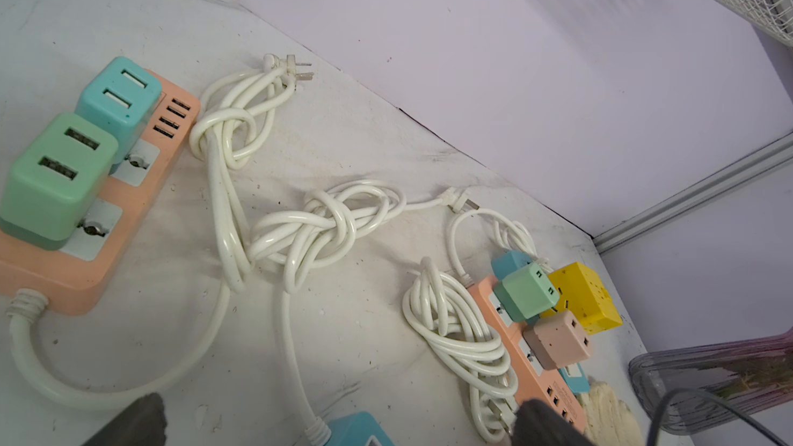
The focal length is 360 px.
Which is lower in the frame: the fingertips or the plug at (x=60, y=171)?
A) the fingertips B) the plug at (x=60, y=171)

A

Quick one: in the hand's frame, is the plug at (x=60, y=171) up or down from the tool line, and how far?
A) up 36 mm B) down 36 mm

A

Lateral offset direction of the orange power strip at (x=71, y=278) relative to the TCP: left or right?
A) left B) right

A

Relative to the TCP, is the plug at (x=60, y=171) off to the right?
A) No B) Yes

A

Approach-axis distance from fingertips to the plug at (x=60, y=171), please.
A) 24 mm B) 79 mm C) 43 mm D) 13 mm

B

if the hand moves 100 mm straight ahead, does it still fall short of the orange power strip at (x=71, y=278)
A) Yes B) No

B

